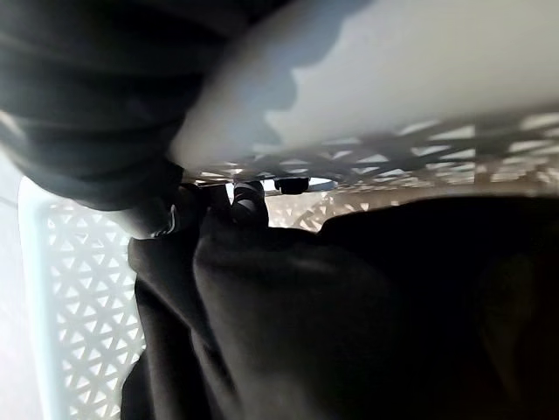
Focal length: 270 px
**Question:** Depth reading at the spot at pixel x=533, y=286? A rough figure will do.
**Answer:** Approximately 8 centimetres

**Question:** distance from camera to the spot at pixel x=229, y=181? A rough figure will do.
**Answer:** Approximately 11 centimetres

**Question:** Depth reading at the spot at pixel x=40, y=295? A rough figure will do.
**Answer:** Approximately 16 centimetres

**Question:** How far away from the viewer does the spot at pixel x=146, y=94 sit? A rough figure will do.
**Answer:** Approximately 4 centimetres

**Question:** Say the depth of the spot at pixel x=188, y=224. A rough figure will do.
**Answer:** Approximately 10 centimetres

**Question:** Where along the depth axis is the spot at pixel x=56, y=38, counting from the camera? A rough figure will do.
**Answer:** Approximately 3 centimetres

